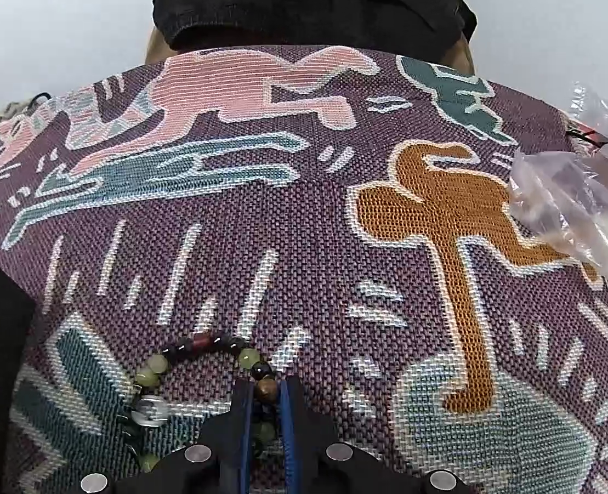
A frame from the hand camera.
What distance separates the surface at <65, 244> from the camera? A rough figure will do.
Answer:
17 cm
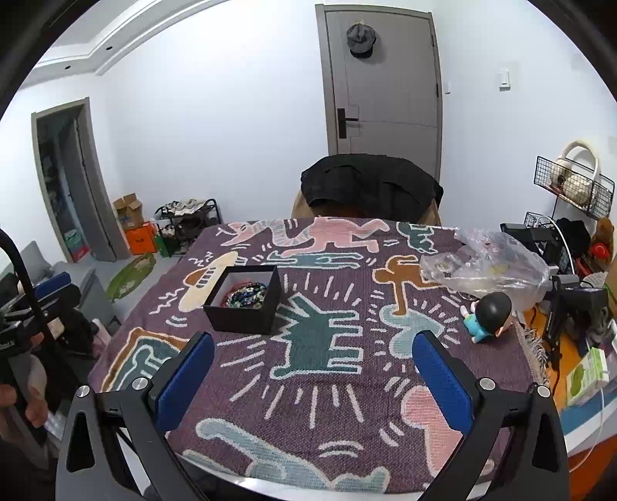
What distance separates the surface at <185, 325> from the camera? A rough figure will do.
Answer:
39 cm
